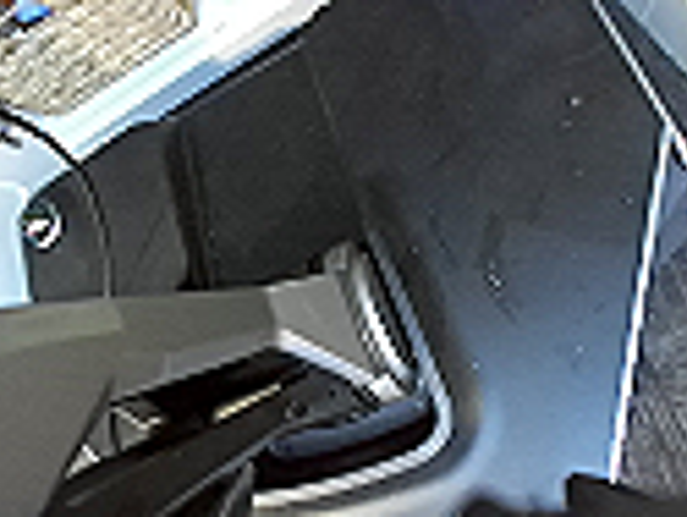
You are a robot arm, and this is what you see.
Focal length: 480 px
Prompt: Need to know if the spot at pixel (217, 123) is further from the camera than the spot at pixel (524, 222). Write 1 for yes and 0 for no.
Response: 1

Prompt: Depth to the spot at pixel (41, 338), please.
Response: 124 mm.

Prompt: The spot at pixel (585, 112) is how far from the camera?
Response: 376 mm.

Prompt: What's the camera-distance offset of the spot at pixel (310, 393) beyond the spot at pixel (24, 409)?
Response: 154 mm.

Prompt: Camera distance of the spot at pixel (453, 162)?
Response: 405 mm.

